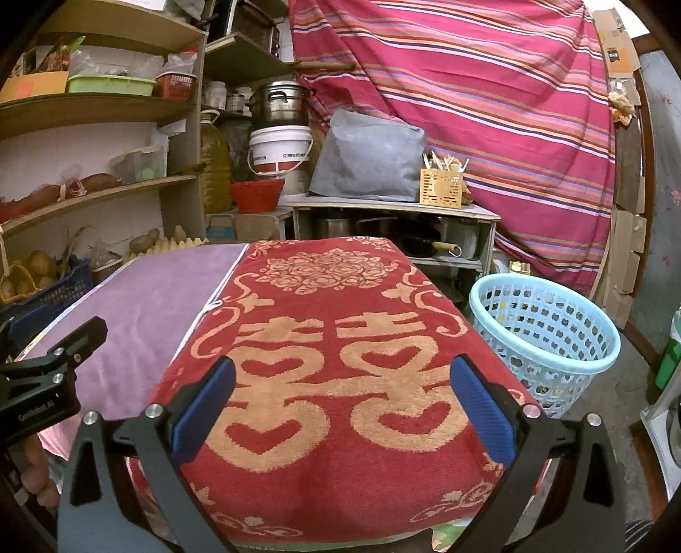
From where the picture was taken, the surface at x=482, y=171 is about 1.019 meters away.
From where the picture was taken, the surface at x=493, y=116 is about 0.920 meters away.
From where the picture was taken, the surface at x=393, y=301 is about 0.347 meters away.
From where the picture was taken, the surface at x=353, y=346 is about 0.261 meters away.
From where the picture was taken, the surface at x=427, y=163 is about 0.873 meters away.
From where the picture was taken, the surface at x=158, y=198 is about 0.918 meters away.
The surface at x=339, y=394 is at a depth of 0.201 meters.
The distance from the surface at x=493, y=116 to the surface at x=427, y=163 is 0.543 meters.
